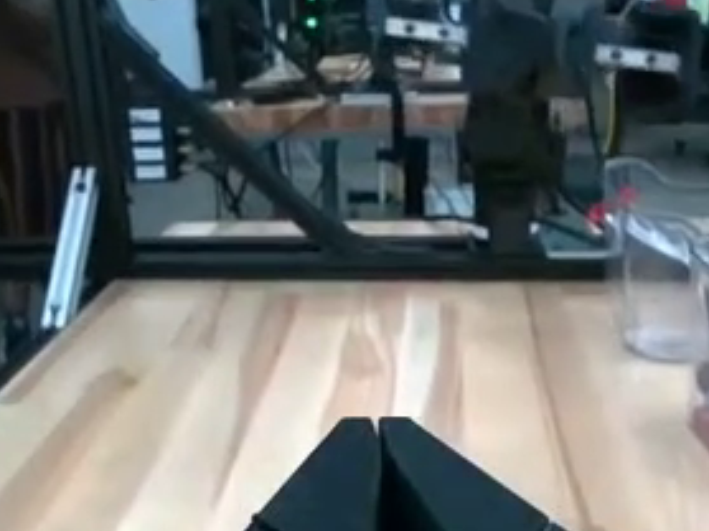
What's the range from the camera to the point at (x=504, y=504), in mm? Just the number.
79
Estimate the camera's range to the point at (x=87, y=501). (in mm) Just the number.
436
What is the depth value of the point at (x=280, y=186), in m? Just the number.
0.720
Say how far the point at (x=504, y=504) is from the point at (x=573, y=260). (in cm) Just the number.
66.8
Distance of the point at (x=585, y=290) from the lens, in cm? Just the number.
70.9
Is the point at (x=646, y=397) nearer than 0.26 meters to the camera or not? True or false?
false
